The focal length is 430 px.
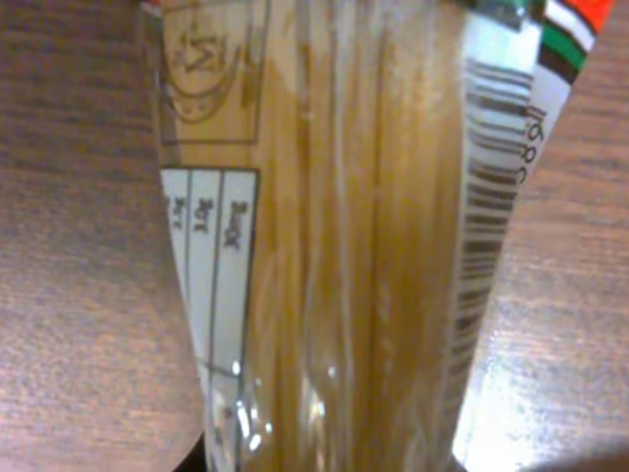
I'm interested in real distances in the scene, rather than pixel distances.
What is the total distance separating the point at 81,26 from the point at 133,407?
0.099 meters

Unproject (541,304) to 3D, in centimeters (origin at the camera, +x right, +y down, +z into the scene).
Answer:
(6.0, 1.8, 11.1)

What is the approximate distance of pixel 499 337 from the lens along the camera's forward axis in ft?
0.369

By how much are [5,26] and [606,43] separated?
144mm

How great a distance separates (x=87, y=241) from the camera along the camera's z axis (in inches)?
4.35

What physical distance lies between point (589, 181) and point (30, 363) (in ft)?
0.509

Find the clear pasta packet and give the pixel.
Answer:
[340,236]

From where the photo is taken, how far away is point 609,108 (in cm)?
10.2

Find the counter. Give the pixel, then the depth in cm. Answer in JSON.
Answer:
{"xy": [12, 262], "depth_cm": 11.2}

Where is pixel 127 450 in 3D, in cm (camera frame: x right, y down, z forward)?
(-5.3, 6.1, 12.1)

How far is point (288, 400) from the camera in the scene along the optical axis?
2.51 inches

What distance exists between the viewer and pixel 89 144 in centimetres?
10.6

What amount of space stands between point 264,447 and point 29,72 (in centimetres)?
10.3

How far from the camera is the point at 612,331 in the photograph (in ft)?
0.367

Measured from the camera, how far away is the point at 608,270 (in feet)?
0.358

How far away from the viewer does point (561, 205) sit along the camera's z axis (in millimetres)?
107
